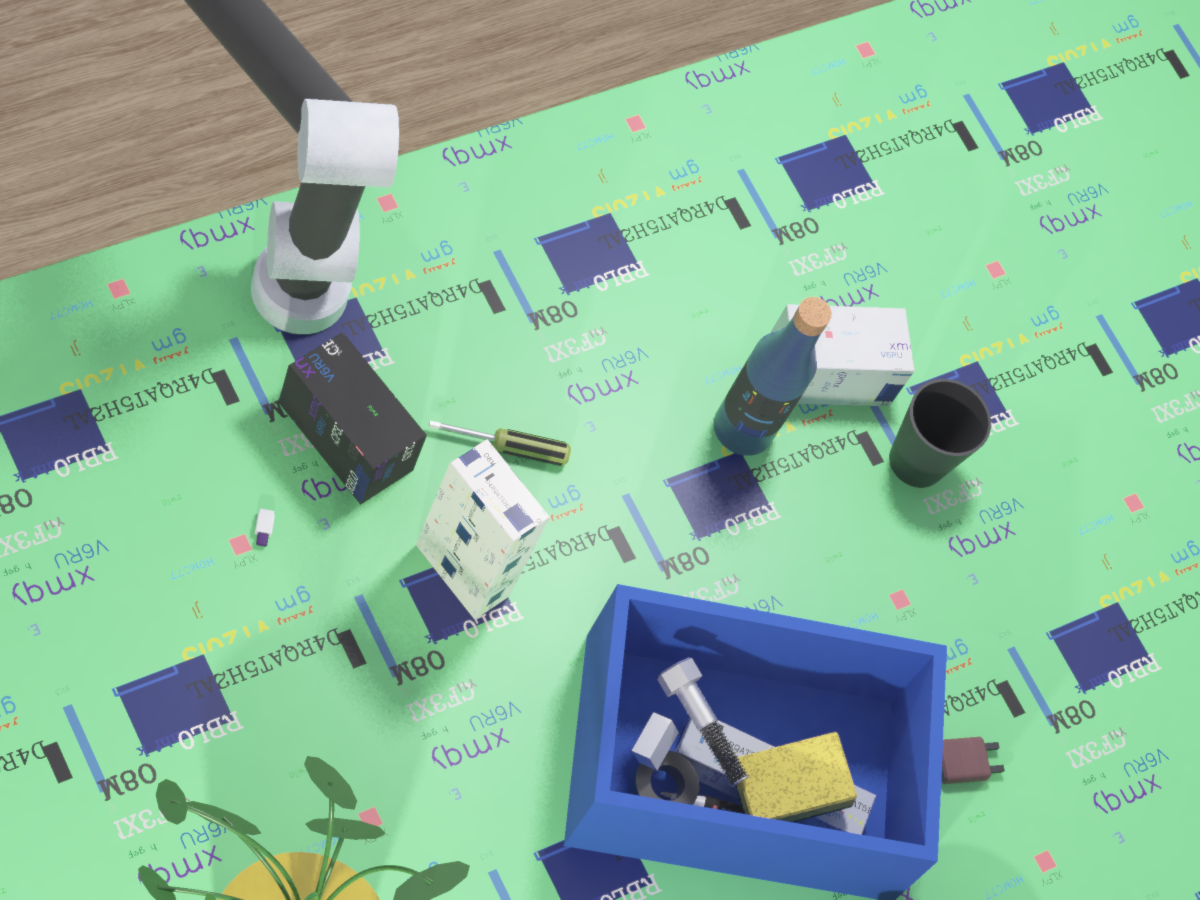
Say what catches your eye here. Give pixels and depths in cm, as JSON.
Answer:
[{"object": "block", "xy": [655, 741], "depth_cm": 237.8}, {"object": "cup", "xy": [939, 432], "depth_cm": 264.2}]

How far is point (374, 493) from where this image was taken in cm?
249.5

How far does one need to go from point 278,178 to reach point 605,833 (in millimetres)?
1308

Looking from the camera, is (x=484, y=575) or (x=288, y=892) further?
(x=484, y=575)

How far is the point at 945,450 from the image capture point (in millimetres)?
2646

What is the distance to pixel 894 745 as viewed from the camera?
2492mm

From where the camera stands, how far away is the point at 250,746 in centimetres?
237.3

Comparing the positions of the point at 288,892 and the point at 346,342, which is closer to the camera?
the point at 288,892

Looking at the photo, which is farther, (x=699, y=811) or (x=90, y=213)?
(x=90, y=213)

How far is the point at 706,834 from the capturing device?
233.8 centimetres

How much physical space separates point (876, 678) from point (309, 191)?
2.186 feet

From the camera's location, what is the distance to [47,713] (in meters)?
2.35

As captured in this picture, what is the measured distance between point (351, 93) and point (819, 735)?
1.32 m

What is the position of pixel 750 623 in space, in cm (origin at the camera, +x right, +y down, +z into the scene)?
(13.1, 15.1, 240.3)

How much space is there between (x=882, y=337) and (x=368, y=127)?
0.59 meters

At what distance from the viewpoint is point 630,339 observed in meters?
2.64

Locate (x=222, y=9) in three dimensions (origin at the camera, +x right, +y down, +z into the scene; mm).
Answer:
(-330, -385, 2414)

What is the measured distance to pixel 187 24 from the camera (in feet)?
11.42
